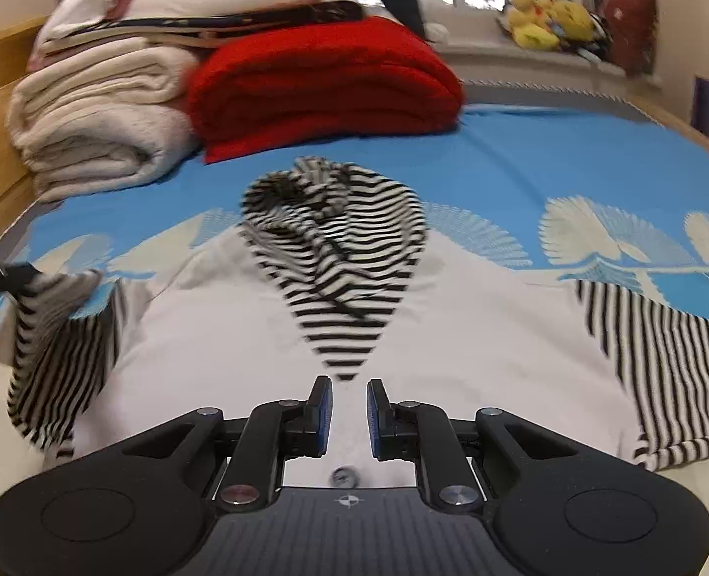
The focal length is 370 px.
Question: Range to the blue sheet at x=527, y=156, in inches? Roughly is fine. Just the number.
Answer: 24

Question: For the red blanket at x=323, y=85 and the surface at x=89, y=443, whose distance to the camera is larger?
Answer: red blanket at x=323, y=85

Question: How far does the camera sit from the surface at x=618, y=161, in inches? Roughly is fine. Just the number.
Answer: 24

Question: Between the surface at x=146, y=321 and the surface at x=637, y=216, which is at greater depth?
Answer: surface at x=637, y=216

